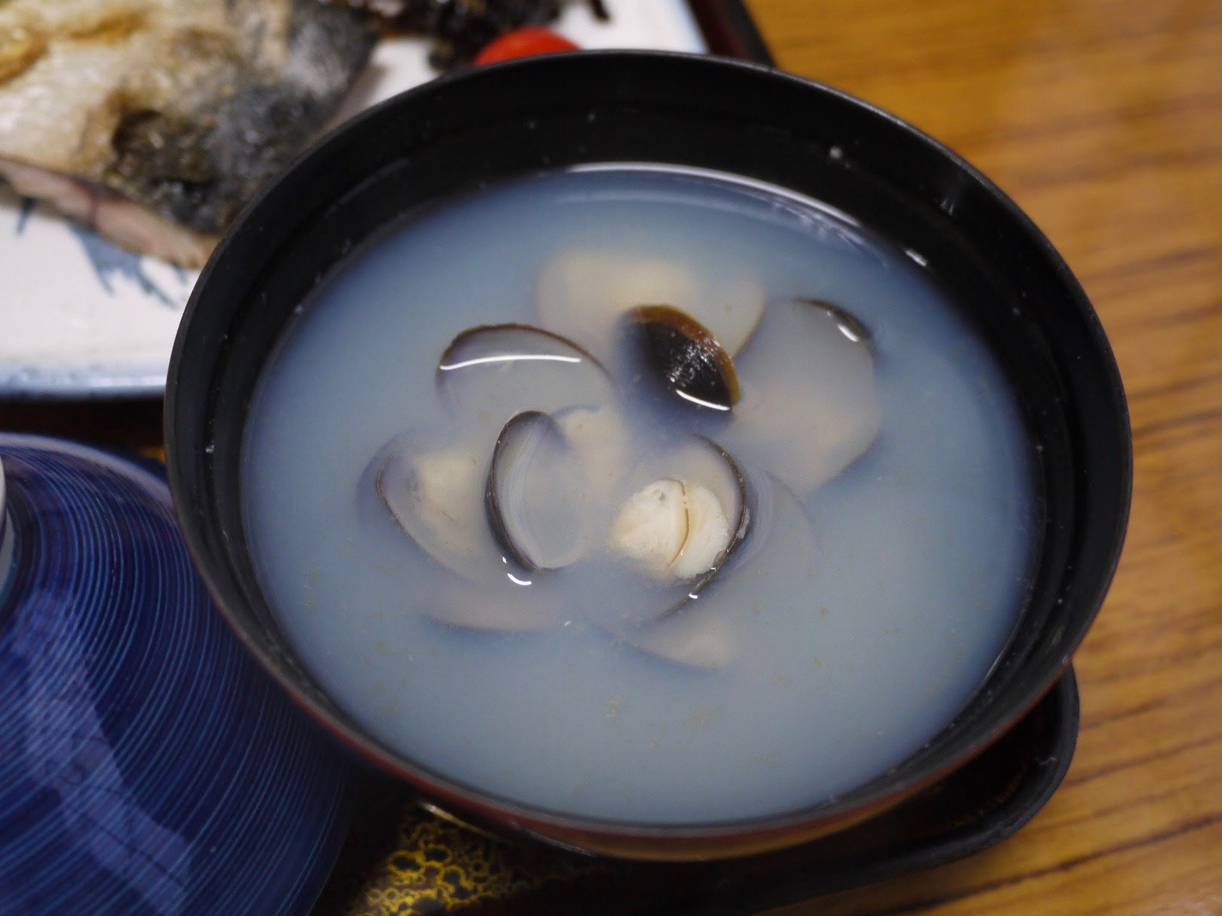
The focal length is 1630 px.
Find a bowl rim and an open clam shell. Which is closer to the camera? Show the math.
Bowl rim: pixel (589, 827), depth ≈ 15.7 cm
Open clam shell: pixel (635, 282), depth ≈ 21.8 cm
Comparison: 15.7 < 21.8
Closer to the camera: bowl rim
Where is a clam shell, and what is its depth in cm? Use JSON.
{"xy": [809, 390], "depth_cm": 20.9}
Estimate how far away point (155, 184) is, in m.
0.255
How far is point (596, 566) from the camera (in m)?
0.195
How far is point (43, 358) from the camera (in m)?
0.239
